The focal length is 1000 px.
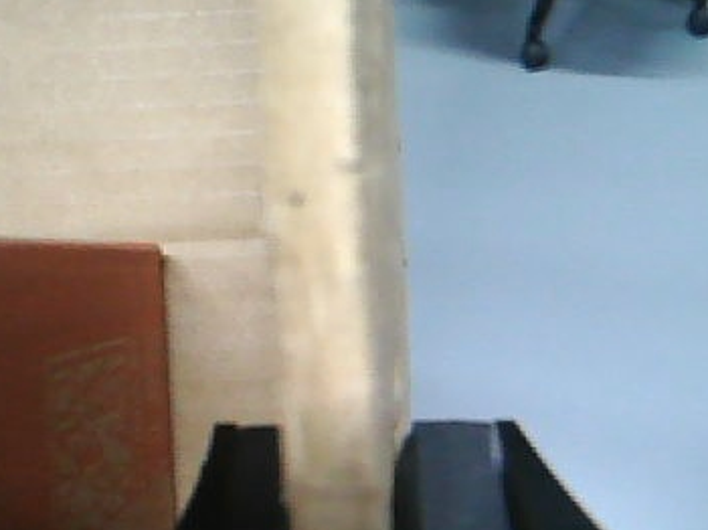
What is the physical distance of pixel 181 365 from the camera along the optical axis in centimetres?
27.5

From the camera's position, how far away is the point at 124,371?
257 millimetres

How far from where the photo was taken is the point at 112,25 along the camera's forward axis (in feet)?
0.891

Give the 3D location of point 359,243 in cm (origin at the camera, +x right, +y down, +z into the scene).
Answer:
(0.0, -0.2, 9.5)

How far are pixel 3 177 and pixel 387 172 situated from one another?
19.9cm

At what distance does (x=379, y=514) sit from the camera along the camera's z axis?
9.0 centimetres

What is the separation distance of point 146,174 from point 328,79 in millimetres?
185

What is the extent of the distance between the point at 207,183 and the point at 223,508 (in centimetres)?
18.6

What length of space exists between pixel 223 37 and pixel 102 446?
0.365 ft

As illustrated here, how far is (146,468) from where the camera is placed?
0.268m

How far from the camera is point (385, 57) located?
113 millimetres

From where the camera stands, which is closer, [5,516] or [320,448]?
[320,448]

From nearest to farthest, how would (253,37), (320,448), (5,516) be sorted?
(320,448) → (5,516) → (253,37)

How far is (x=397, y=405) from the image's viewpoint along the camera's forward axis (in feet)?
0.340

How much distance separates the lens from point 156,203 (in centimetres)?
27.3

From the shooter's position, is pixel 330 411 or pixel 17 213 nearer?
pixel 330 411

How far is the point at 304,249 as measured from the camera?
95 millimetres

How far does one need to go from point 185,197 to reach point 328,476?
0.191 m

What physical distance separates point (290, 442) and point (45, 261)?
0.154m

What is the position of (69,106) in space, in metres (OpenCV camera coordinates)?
(-0.078, -0.044, 0.273)

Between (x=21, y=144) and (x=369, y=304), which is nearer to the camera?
(x=369, y=304)

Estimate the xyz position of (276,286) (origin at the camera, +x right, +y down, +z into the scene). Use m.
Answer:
(-0.008, 0.002, 0.097)

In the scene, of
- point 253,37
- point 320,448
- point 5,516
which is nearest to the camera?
point 320,448
